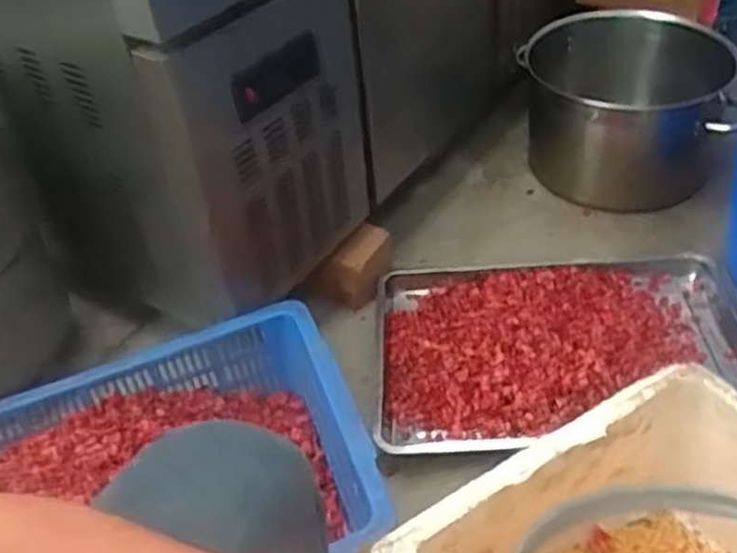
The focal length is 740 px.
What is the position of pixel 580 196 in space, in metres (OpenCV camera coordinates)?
(0.443, -0.167, 1.499)

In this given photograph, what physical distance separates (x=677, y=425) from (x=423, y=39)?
93.2cm

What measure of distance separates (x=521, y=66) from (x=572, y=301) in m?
0.634

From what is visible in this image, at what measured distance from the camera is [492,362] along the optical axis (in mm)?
1123

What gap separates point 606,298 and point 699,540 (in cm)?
43.0

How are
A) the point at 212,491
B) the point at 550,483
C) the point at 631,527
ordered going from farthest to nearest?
1. the point at 631,527
2. the point at 550,483
3. the point at 212,491

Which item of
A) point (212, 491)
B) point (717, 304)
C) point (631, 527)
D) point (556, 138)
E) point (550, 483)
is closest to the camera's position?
point (212, 491)

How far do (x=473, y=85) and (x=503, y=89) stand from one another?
0.099 meters

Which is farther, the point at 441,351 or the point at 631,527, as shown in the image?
the point at 441,351

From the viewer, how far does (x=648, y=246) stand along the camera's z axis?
4.526 ft

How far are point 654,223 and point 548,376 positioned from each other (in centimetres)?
53.8

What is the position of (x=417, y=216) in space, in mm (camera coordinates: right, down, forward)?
(102, -123, 1488)

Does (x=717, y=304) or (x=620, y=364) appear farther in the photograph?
(x=717, y=304)

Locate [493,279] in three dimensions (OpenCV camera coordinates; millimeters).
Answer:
(225, 5, 1307)

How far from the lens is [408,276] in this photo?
4.431 ft

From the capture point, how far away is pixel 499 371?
1116 millimetres

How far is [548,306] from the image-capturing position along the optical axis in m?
1.200

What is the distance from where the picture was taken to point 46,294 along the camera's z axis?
4.386ft

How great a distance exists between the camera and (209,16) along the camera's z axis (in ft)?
2.817

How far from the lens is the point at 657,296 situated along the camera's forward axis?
1260 mm

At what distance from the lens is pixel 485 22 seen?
1.553m

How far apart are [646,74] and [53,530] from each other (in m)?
1.533

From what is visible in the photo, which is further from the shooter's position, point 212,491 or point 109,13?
point 109,13
